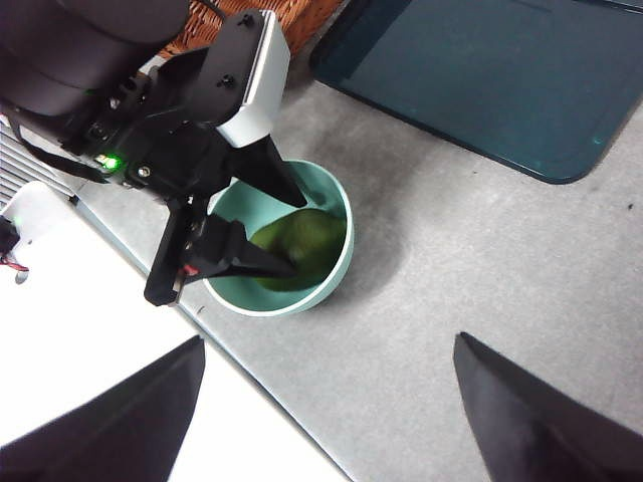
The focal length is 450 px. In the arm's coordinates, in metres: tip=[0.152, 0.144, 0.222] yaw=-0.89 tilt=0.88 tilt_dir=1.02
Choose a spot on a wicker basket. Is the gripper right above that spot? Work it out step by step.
Wicker basket: at (301, 17)
Where the gripper would land: (445, 410)
Offset right in the picture: about -0.087 m
Offset up in the picture: about 0.336 m
Picture right, in the arm's axes = (cos(yaw), sin(yaw)) = (cos(-0.89), sin(-0.89)) = (0.629, -0.777)
Picture up, in the arm's axes = (-sin(yaw), cos(yaw)) = (0.777, 0.629)
Move = offset right * picture right + offset up * picture up = -0.087 * (0.629, -0.777) + 0.336 * (0.777, 0.629) = (0.206, 0.279) m
Goal = tip + move = (0.152, 0.144) + (0.206, 0.279) = (0.358, 0.423) m
Distance to move = sqrt(0.206^2 + 0.279^2) = 0.347 m
Lined up (within 0.02 m)? 0.347 >= 0.02, so no
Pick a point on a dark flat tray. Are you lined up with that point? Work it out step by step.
Dark flat tray: at (483, 81)
Where the gripper would land: (445, 410)
Offset right in the picture: about 0.057 m
Offset up in the picture: about 0.247 m
Picture right, in the arm's axes = (cos(yaw), sin(yaw)) = (cos(-0.89), sin(-0.89)) = (0.629, -0.777)
Picture up, in the arm's axes = (-sin(yaw), cos(yaw)) = (0.777, 0.629)
Move = offset right * picture right + offset up * picture up = 0.057 * (0.629, -0.777) + 0.247 * (0.777, 0.629) = (0.228, 0.111) m
Goal = tip + move = (0.152, 0.144) + (0.228, 0.111) = (0.380, 0.255) m
Distance to move = sqrt(0.228^2 + 0.111^2) = 0.254 m
Lined up (within 0.02 m)? 0.254 >= 0.02, so no
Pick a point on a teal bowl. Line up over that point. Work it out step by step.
Teal bowl: at (339, 269)
Where the gripper would land: (445, 410)
Offset right in the picture: about -0.051 m
Offset up in the picture: about 0.083 m
Picture right, in the arm's axes = (cos(yaw), sin(yaw)) = (cos(-0.89), sin(-0.89)) = (0.629, -0.777)
Picture up, in the arm's axes = (-sin(yaw), cos(yaw)) = (0.777, 0.629)
Move = offset right * picture right + offset up * picture up = -0.051 * (0.629, -0.777) + 0.083 * (0.777, 0.629) = (0.032, 0.092) m
Goal = tip + move = (0.152, 0.144) + (0.032, 0.092) = (0.184, 0.236) m
Distance to move = sqrt(0.032^2 + 0.092^2) = 0.097 m
Lined up already (within 0.02 m)? 0.097 >= 0.02, so no
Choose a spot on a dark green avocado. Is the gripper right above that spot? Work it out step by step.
Dark green avocado: at (303, 244)
Where the gripper would land: (445, 410)
Offset right in the picture: about -0.076 m
Offset up in the picture: about 0.104 m
Picture right, in the arm's axes = (cos(yaw), sin(yaw)) = (cos(-0.89), sin(-0.89)) = (0.629, -0.777)
Picture up, in the arm's axes = (-sin(yaw), cos(yaw)) = (0.777, 0.629)
Move = offset right * picture right + offset up * picture up = -0.076 * (0.629, -0.777) + 0.104 * (0.777, 0.629) = (0.033, 0.124) m
Goal = tip + move = (0.152, 0.144) + (0.033, 0.124) = (0.185, 0.268) m
Distance to move = sqrt(0.033^2 + 0.124^2) = 0.128 m
Lined up (within 0.02 m)? 0.128 >= 0.02, so no
